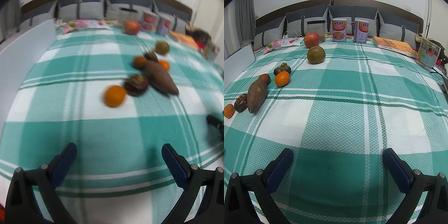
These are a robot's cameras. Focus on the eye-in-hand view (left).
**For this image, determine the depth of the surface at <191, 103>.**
17.0 centimeters

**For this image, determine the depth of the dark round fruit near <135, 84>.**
15.3 centimeters

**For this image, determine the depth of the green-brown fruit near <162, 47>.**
24.2 centimeters

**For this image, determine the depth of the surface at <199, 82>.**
21.4 centimeters

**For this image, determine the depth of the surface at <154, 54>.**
21.2 centimeters

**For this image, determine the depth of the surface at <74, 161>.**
10.9 centimeters

